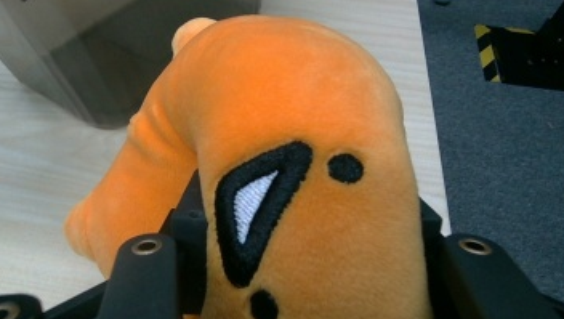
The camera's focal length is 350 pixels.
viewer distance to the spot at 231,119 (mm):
75
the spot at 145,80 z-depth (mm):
233
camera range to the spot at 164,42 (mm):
229
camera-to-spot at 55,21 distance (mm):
162
